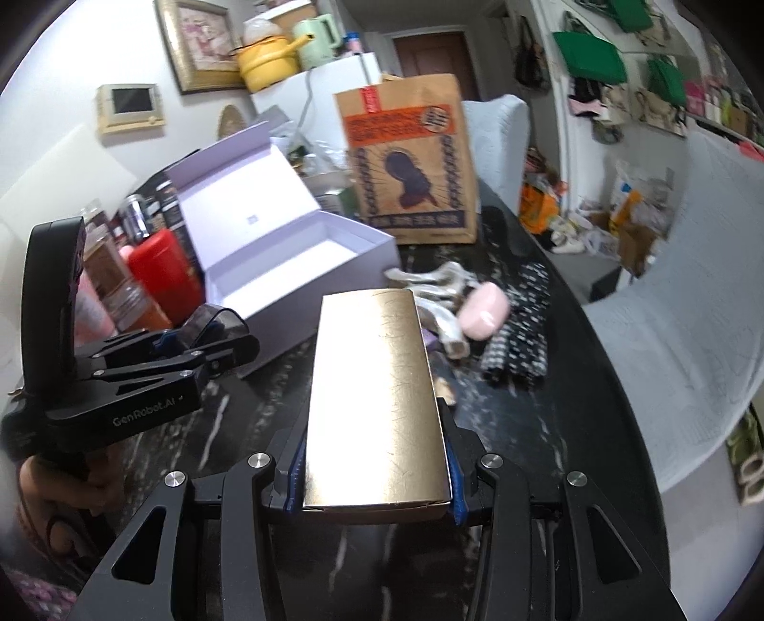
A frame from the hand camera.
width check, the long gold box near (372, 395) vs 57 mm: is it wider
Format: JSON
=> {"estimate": false}
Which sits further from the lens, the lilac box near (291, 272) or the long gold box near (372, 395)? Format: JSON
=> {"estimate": "lilac box"}
